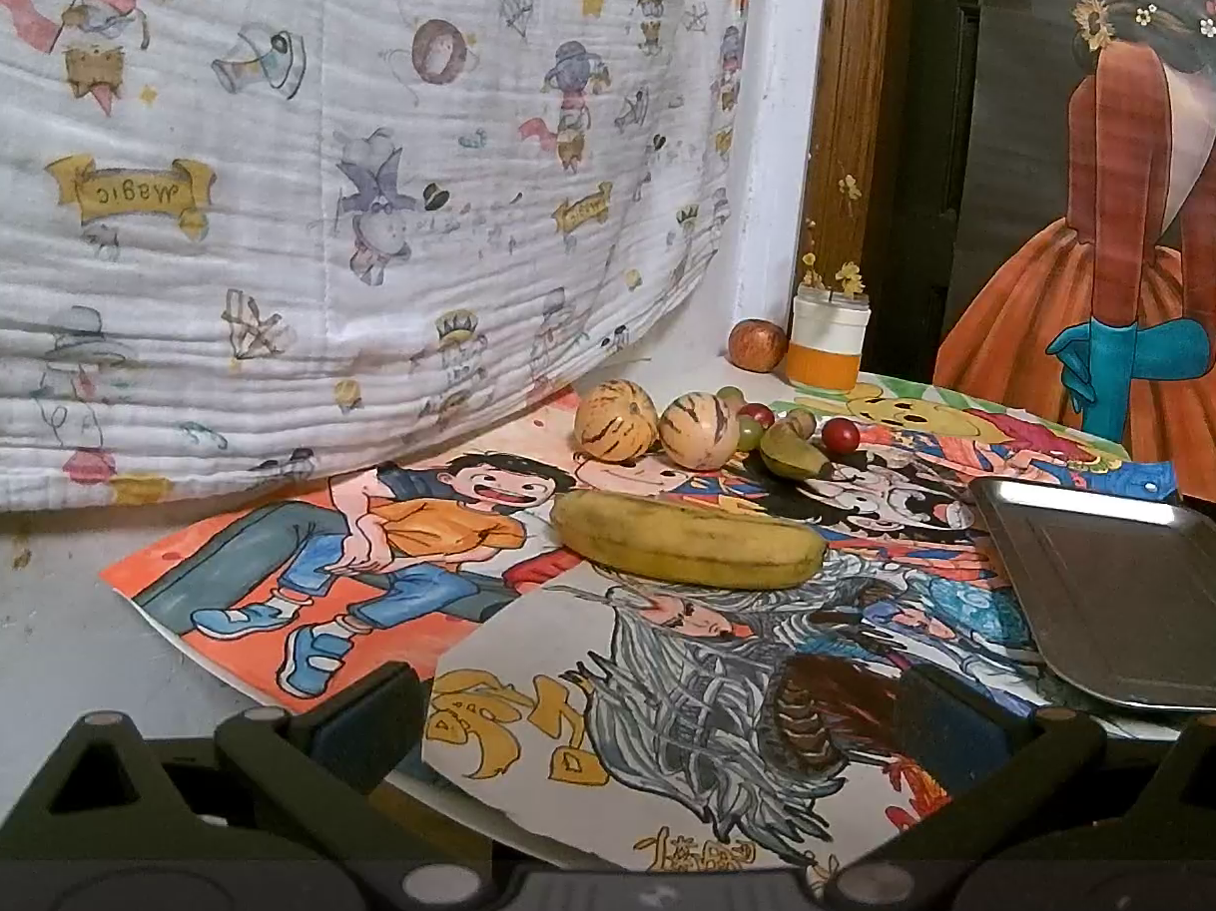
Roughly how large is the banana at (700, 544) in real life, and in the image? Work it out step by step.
Physical span ≈ 12.4 cm
Edges: (553, 526), (822, 560)
Span in the image = √((822 - 553)² + (560 - 526)²) = 271 px
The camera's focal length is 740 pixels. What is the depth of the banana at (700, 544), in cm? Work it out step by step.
Depth = focal length × physical span / span in the image = 740 × 12.4 / 271 = 33.9 cm
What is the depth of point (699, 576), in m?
0.32
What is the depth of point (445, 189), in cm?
34.6
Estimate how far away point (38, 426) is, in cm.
19.8
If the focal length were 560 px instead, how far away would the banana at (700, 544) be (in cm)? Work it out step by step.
Depth = focal length × physical span / span in the image = 560 × 12.4 / 271 = 25.6 cm
